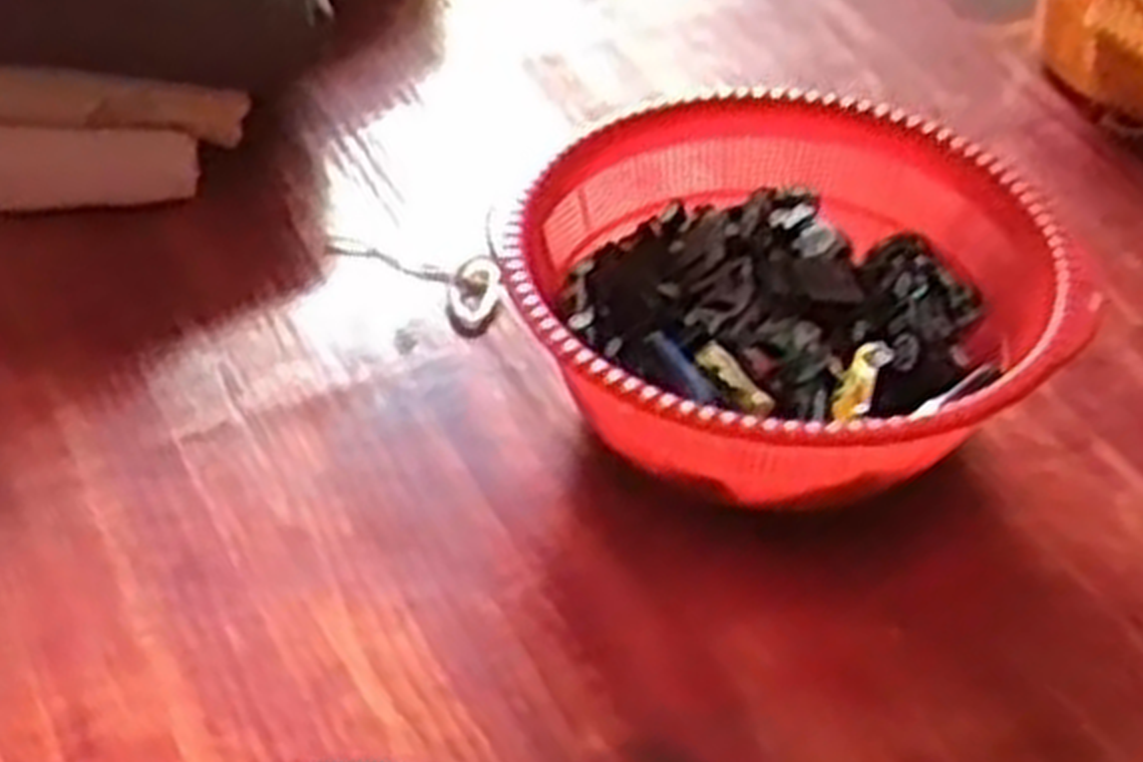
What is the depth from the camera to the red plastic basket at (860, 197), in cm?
69.8
